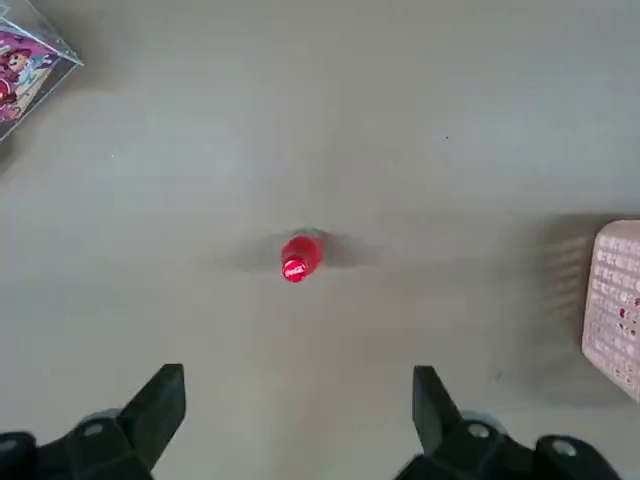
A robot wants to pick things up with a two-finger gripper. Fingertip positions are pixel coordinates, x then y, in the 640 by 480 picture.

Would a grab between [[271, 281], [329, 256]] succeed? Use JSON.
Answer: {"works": true}

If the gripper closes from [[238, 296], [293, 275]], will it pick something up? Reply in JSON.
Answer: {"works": false, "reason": "finger_hits_object"}

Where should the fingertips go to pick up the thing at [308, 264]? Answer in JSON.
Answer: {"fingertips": [[270, 277], [325, 249]]}

